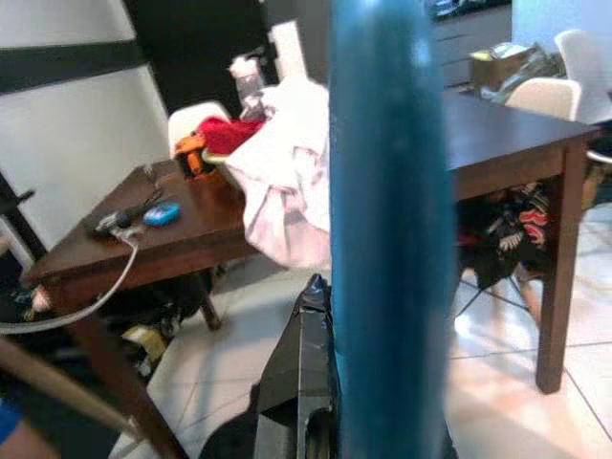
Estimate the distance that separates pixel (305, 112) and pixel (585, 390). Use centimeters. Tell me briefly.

In the real scene, pixel (305, 112) and pixel (585, 390) are separated by 96.2 centimeters, point to point.

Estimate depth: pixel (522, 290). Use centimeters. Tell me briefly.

Pixel (522, 290) lies at roughly 113.7 centimeters from the camera.

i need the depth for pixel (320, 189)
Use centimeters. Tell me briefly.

From the viewpoint of this photo, pixel (320, 189) is 63.6 centimeters away.

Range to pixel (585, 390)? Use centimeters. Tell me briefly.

The distance between the lens and pixel (585, 390) is 95.5 centimeters.

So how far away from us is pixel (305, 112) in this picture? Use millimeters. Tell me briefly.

Pixel (305, 112) lies at roughly 697 millimeters from the camera.

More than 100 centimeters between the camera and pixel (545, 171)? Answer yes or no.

no

